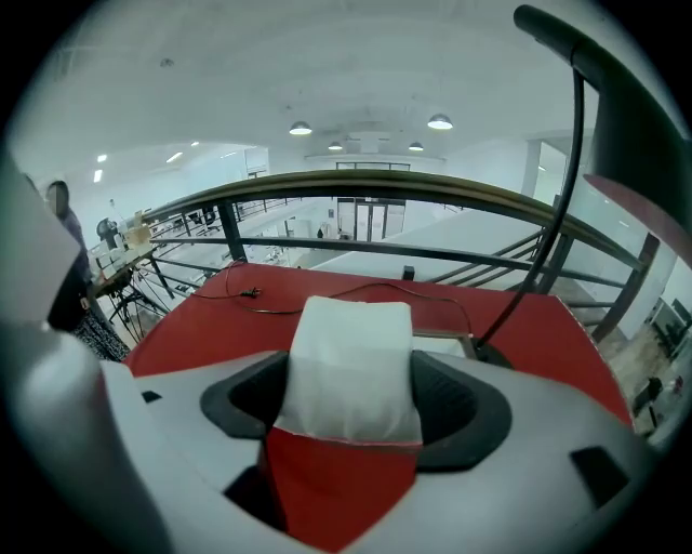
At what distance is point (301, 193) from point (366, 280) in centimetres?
34.6

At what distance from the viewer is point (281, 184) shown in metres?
0.462

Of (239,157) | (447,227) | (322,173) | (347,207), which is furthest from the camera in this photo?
(347,207)

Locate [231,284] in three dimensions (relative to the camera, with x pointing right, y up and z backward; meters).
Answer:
(-0.358, -0.036, -0.436)

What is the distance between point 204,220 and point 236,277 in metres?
4.235

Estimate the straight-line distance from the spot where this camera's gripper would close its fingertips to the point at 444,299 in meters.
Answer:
0.367

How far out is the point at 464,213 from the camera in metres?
1.719

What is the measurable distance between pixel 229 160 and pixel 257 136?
184.1 cm

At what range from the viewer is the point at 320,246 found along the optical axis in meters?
0.615

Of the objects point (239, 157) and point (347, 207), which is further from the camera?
point (347, 207)

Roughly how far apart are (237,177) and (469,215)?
7.252 meters

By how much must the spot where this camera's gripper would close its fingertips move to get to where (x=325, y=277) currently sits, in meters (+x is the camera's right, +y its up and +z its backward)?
(-0.059, 0.038, -0.367)

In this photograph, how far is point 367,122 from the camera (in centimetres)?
417.9

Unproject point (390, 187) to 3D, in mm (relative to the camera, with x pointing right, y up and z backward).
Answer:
(121, 240, -421)

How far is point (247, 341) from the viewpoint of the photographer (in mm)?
279

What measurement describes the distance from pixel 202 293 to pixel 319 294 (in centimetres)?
37.3

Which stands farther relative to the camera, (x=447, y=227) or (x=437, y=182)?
(x=447, y=227)

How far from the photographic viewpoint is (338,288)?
16.88 inches

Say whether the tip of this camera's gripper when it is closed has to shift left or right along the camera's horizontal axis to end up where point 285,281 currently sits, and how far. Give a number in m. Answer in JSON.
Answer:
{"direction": "left", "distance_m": 0.173}

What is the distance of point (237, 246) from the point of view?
0.670 m

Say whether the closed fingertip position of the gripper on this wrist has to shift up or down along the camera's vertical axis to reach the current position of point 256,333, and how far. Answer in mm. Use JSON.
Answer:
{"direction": "down", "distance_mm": 73}

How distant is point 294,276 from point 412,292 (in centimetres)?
33.7

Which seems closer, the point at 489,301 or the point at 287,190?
the point at 489,301

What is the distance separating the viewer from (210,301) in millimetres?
369

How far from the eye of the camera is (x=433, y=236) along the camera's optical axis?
6.282ft

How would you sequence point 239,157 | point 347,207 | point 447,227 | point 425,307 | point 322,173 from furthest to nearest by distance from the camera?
point 347,207
point 239,157
point 447,227
point 322,173
point 425,307

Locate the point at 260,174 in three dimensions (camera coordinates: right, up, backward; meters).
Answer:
(-3.315, 3.674, -5.117)
